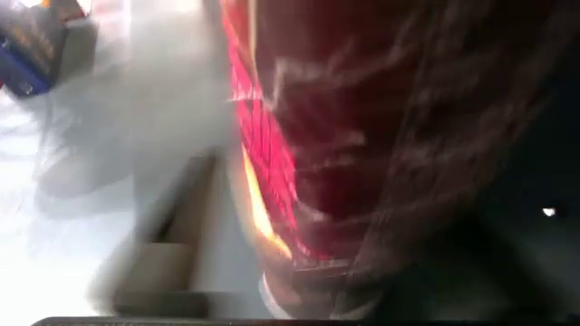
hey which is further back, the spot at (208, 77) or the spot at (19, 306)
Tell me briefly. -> The spot at (208, 77).
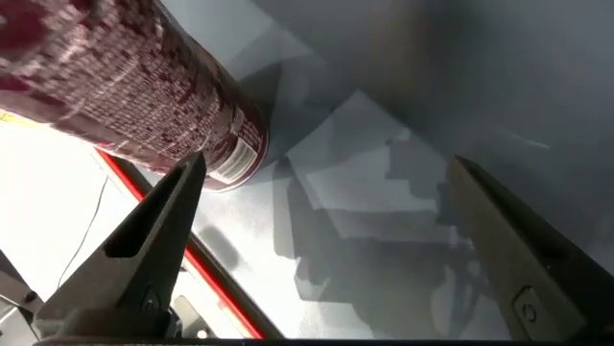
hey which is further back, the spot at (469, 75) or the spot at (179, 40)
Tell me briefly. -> The spot at (469, 75).
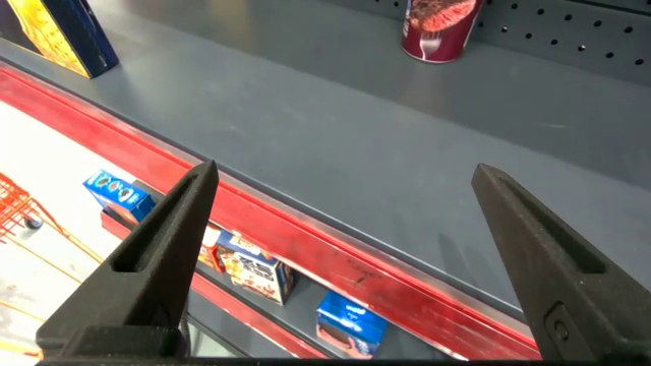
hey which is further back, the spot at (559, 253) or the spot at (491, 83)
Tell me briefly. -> The spot at (491, 83).
